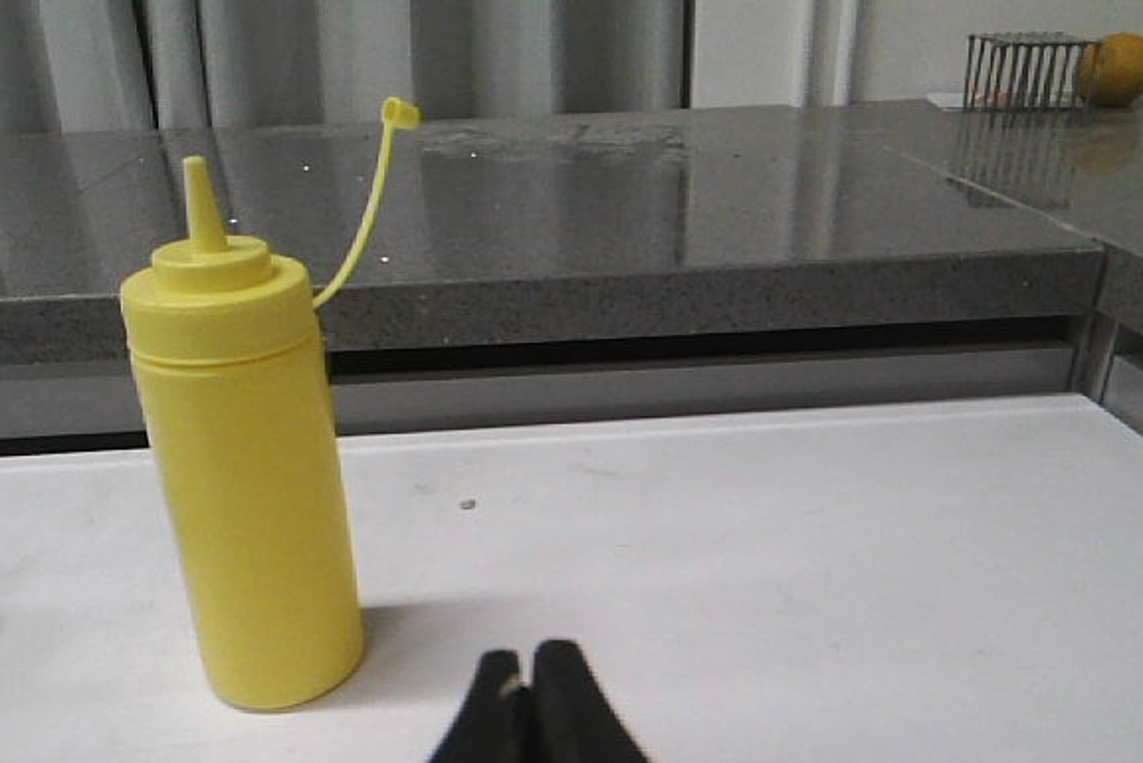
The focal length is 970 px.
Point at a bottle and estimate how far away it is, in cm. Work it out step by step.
Position in the image: (220, 312)
Opposite edges: (154, 449), (331, 413)
Size in pixels = sqrt((331 - 154)^2 + (449 - 413)^2) = 181 px
True size: about 5.9 cm
Distance = focal length * true size / size in pixels = 970 * 5.9 / 181 = 31.6 cm
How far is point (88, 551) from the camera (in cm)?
49.2
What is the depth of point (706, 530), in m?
0.49
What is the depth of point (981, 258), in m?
0.56
